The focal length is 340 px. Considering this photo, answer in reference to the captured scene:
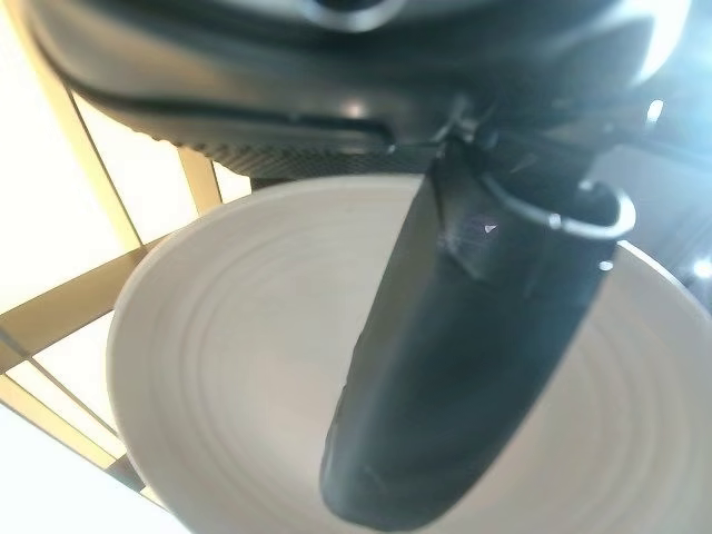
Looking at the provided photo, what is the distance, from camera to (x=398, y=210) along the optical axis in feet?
0.261

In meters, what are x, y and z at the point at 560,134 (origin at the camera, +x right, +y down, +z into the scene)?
(0.033, -0.026, 0.060)

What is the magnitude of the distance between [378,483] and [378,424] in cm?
1.9

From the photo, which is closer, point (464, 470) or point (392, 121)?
point (392, 121)

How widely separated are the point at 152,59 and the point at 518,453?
14.5cm

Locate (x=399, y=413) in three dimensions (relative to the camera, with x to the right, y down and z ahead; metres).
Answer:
(0.006, 0.026, 0.066)

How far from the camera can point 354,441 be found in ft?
0.238

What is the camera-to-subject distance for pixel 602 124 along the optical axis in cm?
9.2

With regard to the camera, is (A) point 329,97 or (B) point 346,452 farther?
(B) point 346,452

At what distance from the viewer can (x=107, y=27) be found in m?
0.046

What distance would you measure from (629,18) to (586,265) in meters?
0.036

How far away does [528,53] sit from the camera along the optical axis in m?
0.048

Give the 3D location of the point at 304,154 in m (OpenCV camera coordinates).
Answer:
(-0.012, -0.023, 0.061)

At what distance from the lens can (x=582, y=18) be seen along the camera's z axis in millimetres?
46

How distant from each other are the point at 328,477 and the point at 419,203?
0.069 metres

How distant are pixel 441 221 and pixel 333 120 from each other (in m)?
0.023

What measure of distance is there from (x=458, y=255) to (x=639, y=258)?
0.137ft

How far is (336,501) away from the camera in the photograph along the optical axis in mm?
83

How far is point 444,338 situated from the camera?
57 mm

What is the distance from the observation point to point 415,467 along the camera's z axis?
74mm

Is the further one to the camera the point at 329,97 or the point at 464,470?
the point at 464,470
